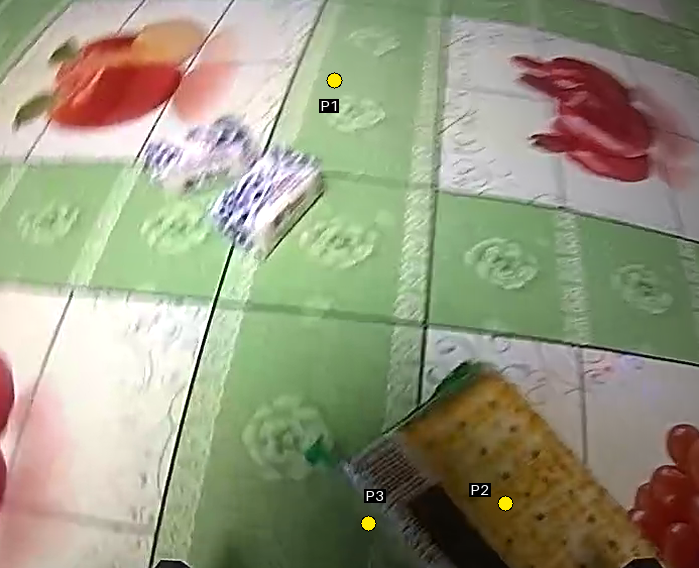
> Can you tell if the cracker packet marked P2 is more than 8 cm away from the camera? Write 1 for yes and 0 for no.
1
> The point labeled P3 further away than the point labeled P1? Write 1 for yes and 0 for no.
0
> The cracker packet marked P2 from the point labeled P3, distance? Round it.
Between the cracker packet marked P2 and the point labeled P3, the distance is 3 cm.
